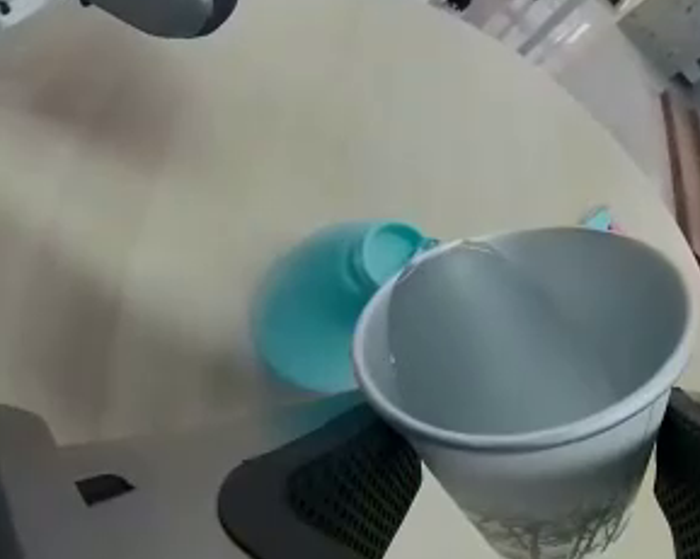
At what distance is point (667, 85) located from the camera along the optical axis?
7.325ft

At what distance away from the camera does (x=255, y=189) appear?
0.25 metres

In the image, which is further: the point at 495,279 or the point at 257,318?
the point at 257,318

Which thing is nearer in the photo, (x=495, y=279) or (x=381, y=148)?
(x=495, y=279)

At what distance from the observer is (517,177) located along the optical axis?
320mm

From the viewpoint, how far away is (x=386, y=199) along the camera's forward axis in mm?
276

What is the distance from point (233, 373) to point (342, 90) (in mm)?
217

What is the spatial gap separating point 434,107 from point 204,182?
0.20 meters

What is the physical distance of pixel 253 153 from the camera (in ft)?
0.84

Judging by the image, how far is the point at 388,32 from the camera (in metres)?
0.32

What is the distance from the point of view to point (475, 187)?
0.993 ft

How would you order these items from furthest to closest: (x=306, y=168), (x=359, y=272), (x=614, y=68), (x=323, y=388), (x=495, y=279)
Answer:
(x=614, y=68) > (x=306, y=168) > (x=323, y=388) > (x=359, y=272) > (x=495, y=279)

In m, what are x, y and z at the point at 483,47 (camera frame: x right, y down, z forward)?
(0.132, -0.270, 0.355)

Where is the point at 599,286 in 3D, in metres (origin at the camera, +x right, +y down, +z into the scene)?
(0.066, 0.004, 0.085)

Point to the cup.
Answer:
[526, 395]

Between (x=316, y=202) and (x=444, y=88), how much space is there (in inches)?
7.03

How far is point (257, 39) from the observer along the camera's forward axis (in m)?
0.28

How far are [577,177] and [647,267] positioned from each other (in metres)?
0.35
